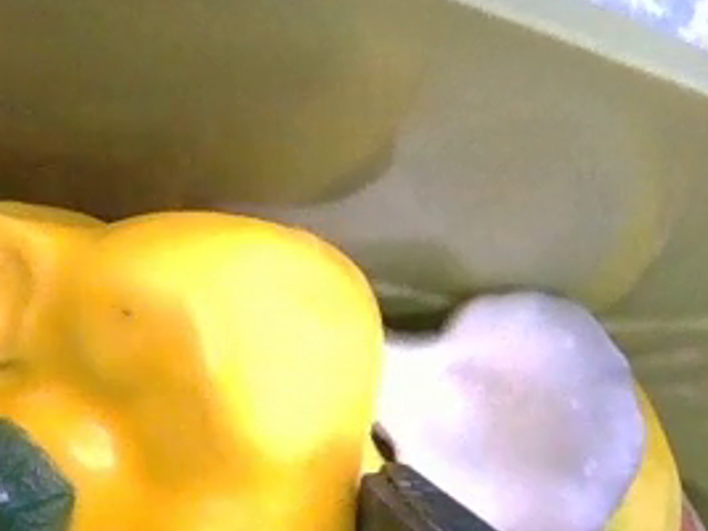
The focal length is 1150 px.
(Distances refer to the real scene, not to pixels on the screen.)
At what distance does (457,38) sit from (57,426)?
0.072 metres

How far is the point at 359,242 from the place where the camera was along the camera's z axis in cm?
24.4

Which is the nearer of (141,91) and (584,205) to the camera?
(141,91)

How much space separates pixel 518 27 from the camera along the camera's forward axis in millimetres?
156

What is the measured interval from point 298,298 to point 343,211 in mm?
82

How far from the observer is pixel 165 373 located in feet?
0.437

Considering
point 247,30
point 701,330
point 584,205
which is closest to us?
point 247,30

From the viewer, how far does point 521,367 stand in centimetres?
26.9

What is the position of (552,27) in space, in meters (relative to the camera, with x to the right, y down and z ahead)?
(0.025, -0.030, 0.158)

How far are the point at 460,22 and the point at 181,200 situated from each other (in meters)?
0.079

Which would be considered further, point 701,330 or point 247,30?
point 701,330

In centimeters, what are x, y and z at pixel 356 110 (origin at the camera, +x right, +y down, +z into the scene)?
(0.0, -2.3, 17.8)

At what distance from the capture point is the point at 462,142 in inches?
7.55

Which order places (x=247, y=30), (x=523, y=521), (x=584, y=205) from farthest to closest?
1. (x=523, y=521)
2. (x=584, y=205)
3. (x=247, y=30)

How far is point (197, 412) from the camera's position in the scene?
0.437 feet

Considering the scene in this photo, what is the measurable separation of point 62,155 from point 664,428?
0.685 feet

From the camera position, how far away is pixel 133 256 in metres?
0.136

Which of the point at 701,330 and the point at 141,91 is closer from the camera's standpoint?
the point at 141,91

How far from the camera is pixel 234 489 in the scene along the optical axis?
5.28 inches

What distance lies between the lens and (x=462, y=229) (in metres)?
0.238

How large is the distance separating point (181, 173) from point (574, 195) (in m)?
0.072

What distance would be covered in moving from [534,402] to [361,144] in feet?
0.325

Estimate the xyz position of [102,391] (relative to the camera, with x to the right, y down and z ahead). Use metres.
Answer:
(-0.030, 0.015, 0.135)
